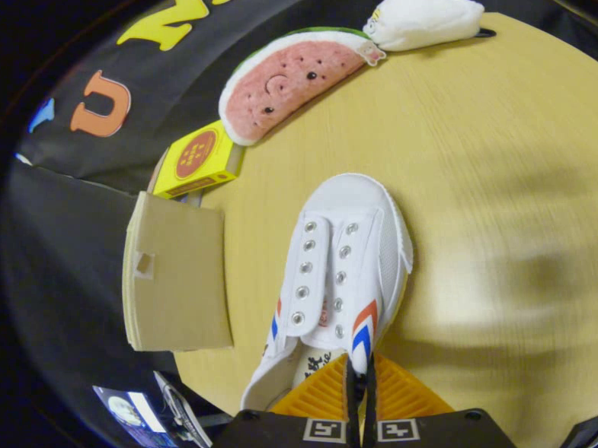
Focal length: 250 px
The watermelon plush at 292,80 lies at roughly 29.2 cm from the camera.
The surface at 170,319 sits 28.4 cm from the camera.
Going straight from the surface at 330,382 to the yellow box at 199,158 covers 51.5 cm.
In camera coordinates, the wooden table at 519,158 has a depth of 11.8 cm.
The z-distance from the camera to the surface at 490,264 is 12.2 cm.
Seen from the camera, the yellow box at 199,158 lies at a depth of 48.2 cm.
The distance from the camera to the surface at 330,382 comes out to 9.5 cm.
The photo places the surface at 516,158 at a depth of 12.0 cm.
